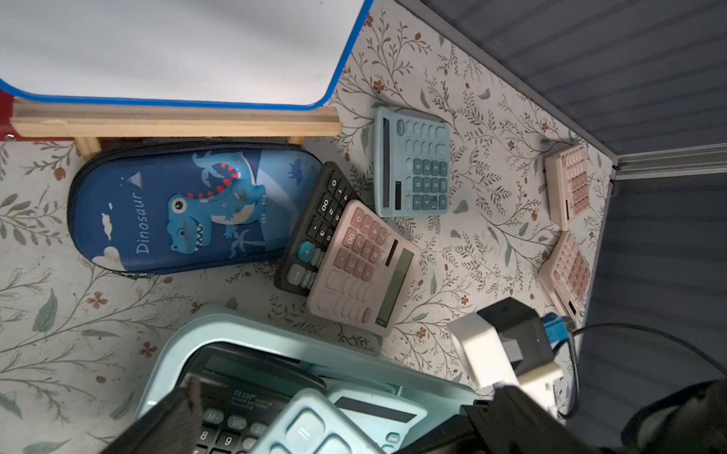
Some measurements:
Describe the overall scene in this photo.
Several calculators in pink, black and light blue-green lie on a floral-patterned surface and in a pale teal container. A blue dinosaur pencil case sits beside them, below a white board with a blue edge. Grey panels border the right side, and a gripper with cables shows at the lower right.
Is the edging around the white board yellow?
No, it's blue.
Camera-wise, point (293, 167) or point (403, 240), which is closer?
Point (293, 167) is closest.
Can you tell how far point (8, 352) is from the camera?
About 23.3cm from the camera.
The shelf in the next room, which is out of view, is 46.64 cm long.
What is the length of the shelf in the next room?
46.64 cm
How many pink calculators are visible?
There are three pink calculators.
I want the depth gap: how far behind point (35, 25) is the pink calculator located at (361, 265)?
Approximately 19.8cm.
